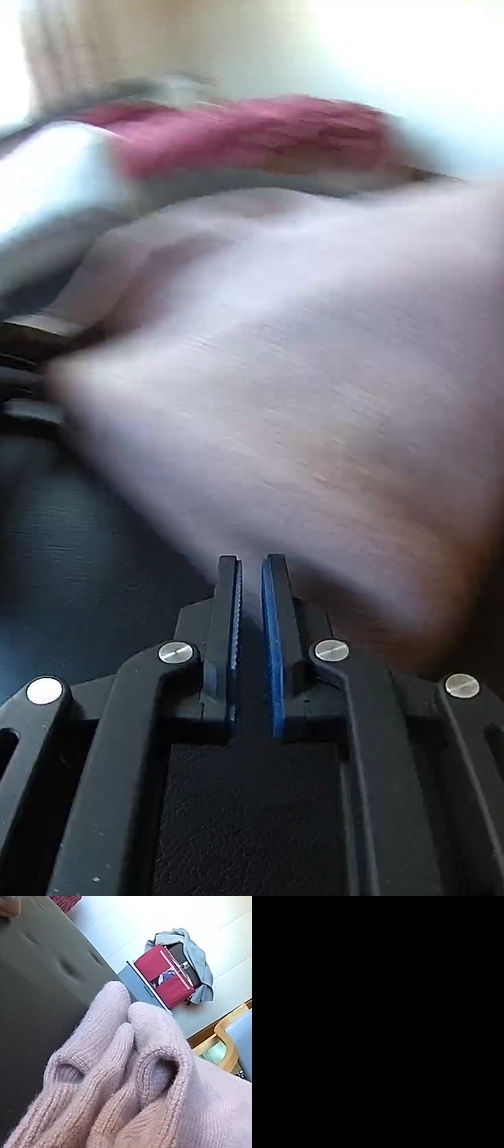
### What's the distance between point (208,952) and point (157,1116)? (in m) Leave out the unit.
2.47

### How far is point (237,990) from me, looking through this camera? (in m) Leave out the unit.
2.36

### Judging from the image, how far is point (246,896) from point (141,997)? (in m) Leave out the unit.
1.49

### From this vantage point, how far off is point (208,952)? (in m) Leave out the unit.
2.33

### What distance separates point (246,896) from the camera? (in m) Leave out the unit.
2.13

